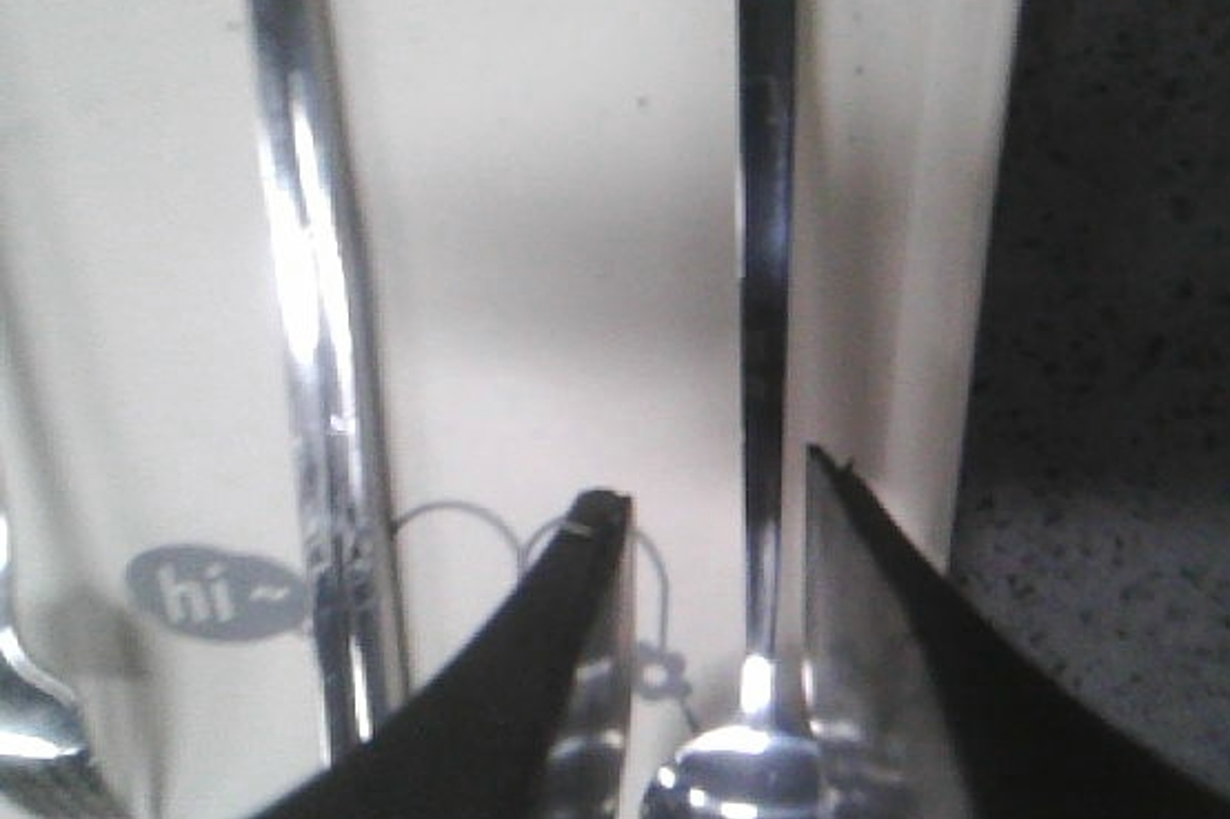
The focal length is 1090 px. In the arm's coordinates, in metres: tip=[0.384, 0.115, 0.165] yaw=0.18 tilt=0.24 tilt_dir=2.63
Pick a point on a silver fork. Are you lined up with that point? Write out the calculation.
Silver fork: at (52, 777)
Spot straight below the gripper: (781, 431)
Error right in the picture ≈ -0.116 m
Error up in the picture ≈ -0.058 m
Picture right, in the arm's axes = (cos(yaw), sin(yaw)) = (cos(0.18), sin(0.18)) = (0.984, 0.179)
Picture up, in the arm's axes = (-sin(yaw), cos(yaw)) = (-0.179, 0.984)
Move = error right × picture right + error up × picture up = -0.116 × (0.984, 0.179) + (-0.058) × (-0.179, 0.984) = (-0.104, -0.078) m
New position = tip + move = (0.384, 0.115) + (-0.104, -0.078) = (0.280, 0.037) m
Length of the move = √((-0.104)² + (-0.078)²) = 0.130 m
Lined up (within 0.02 m)? 0.130 ≥ 0.02, so no
